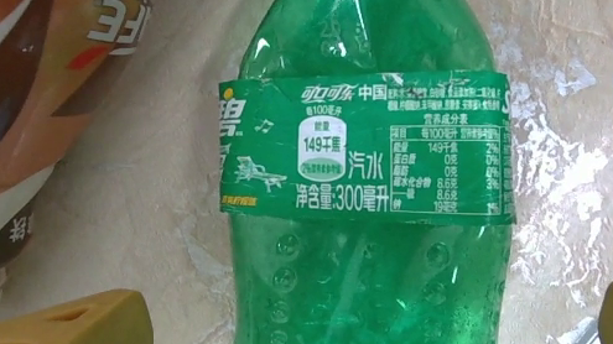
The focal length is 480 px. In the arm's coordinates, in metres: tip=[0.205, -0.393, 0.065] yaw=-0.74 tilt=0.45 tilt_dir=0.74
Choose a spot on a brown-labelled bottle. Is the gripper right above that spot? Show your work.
Brown-labelled bottle: at (50, 22)
Where the gripper would land: (370, 306)
Offset right in the image: about -0.062 m
Offset up in the image: about 0.054 m
Image right, in the arm's axes = (cos(yaw), sin(yaw)) = (cos(-0.74), sin(-0.74)) = (0.738, -0.674)
Image up, in the arm's axes = (-sin(yaw), cos(yaw)) = (0.674, 0.738)
Move = offset right * image right + offset up * image up = -0.062 * (0.738, -0.674) + 0.054 * (0.674, 0.738) = (-0.009, 0.082) m
Goal = tip + move = (0.205, -0.393) + (-0.009, 0.082) = (0.196, -0.311) m
Distance to move = sqrt((-0.009)^2 + 0.082^2) = 0.082 m
Lined up (within 0.02 m)? 0.082 >= 0.02, so no
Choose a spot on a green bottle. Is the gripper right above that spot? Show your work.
Green bottle: at (372, 209)
Where the gripper would land: (370, 306)
Offset right in the image: about -0.001 m
Offset up in the image: about 0.020 m
Image right, in the arm's axes = (cos(yaw), sin(yaw)) = (cos(-0.74), sin(-0.74)) = (0.738, -0.674)
Image up, in the arm's axes = (-sin(yaw), cos(yaw)) = (0.674, 0.738)
Move = offset right * image right + offset up * image up = -0.001 * (0.738, -0.674) + 0.020 * (0.674, 0.738) = (0.013, 0.015) m
Goal = tip + move = (0.205, -0.393) + (0.013, 0.015) = (0.218, -0.378) m
Distance to move = sqrt(0.013^2 + 0.015^2) = 0.01985 m
Lined up (within 0.02 m)? 0.01985 < 0.02, so yes
